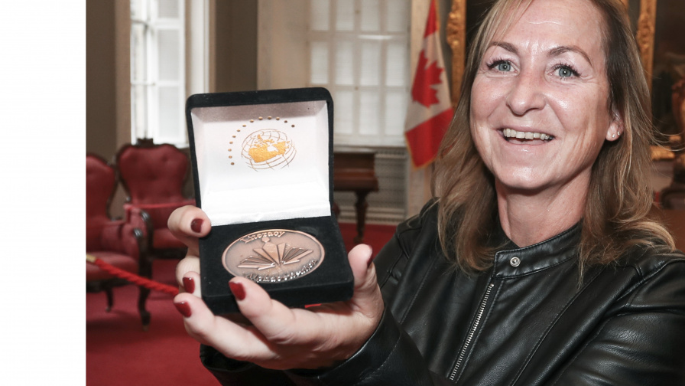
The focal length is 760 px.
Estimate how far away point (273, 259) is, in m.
0.94
